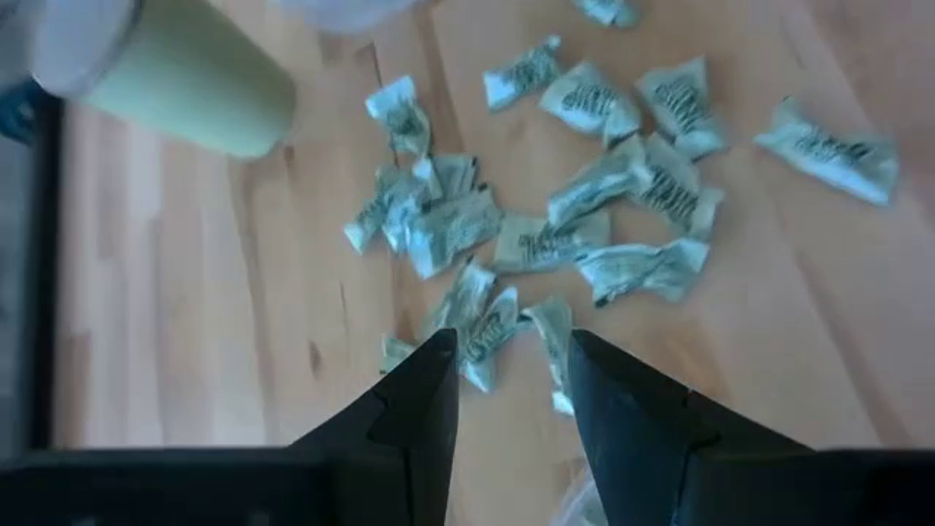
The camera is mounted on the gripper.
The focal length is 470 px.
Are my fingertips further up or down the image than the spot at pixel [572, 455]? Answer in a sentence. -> In the image, the fingertips appear further up.
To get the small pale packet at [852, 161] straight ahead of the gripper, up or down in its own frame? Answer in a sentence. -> Go up.
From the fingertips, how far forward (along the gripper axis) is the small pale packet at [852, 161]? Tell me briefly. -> Approximately 9.6 centimetres.
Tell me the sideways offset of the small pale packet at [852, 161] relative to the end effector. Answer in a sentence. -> It comes to 14.3 centimetres to the right.
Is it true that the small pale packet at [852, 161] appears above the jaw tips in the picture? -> Yes.
